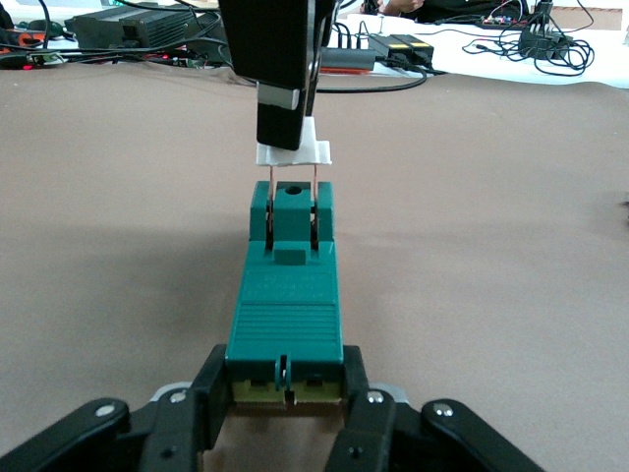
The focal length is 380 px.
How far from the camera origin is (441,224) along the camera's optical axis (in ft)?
0.852

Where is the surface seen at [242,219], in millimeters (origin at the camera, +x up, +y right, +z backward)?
(14, -50, -257)

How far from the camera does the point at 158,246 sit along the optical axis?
0.231 m

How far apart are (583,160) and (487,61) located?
1.427ft

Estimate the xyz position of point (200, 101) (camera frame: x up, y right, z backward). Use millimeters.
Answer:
(163, -138, -448)

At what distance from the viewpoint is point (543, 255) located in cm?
23.6

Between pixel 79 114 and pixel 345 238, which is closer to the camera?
pixel 345 238

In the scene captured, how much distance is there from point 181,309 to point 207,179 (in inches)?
5.41

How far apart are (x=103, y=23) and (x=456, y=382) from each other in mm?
718

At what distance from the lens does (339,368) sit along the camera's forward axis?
138mm

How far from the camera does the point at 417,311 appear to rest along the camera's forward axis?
0.641 feet

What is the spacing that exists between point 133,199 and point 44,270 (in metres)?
0.081

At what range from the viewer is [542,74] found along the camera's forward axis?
0.633 meters

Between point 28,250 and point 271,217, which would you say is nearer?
point 271,217

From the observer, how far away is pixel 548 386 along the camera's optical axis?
16.2 centimetres

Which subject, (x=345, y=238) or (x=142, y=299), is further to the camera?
(x=345, y=238)

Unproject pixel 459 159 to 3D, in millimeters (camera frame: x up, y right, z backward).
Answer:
(73, 129, -344)

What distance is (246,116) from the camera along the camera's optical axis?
0.414 meters

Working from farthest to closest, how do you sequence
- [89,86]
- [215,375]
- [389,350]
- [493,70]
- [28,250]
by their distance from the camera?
[493,70], [89,86], [28,250], [389,350], [215,375]

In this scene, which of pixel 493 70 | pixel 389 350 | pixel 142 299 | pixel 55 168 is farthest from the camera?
pixel 493 70

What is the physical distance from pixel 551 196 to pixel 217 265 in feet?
0.845

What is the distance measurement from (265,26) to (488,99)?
446 mm

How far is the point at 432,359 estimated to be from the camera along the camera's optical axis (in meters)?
0.172
